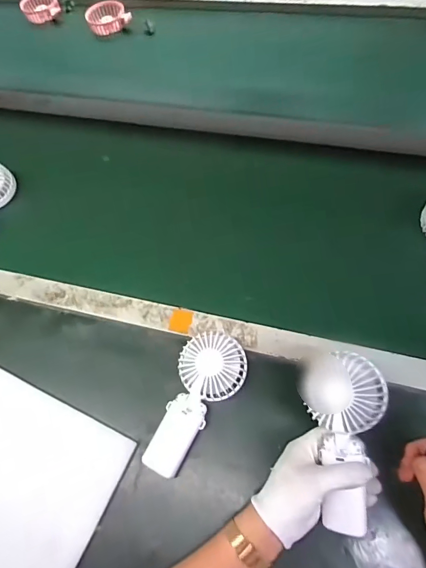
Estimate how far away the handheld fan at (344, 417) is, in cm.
40.9
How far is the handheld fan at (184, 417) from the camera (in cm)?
48.4
